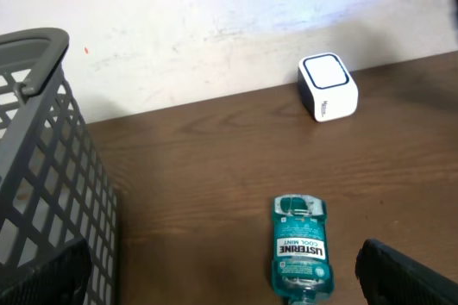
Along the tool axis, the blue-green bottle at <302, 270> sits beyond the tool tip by 0.161 meters.
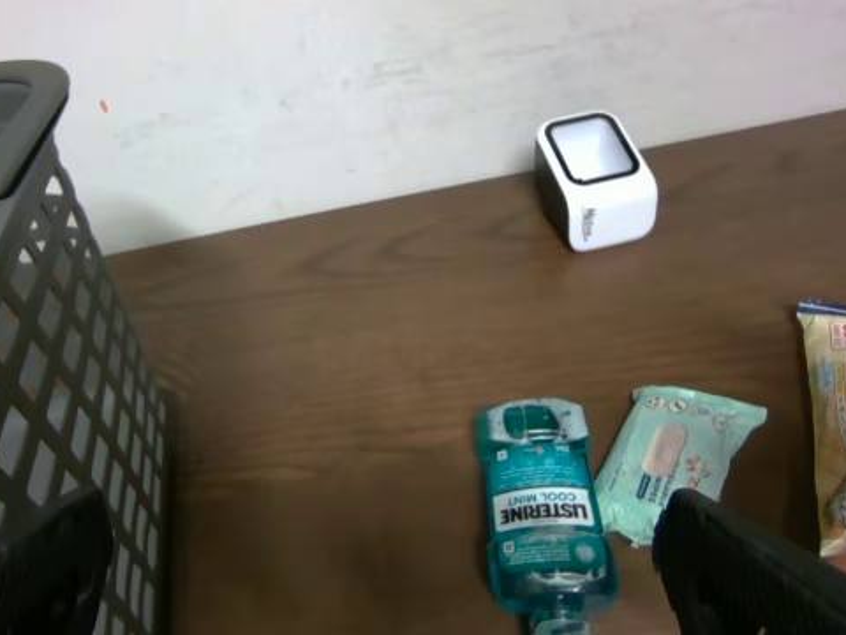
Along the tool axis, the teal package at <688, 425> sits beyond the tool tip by 0.235 meters.
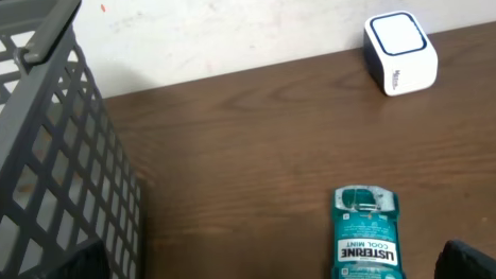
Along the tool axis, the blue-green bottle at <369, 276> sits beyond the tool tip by 0.163 meters.
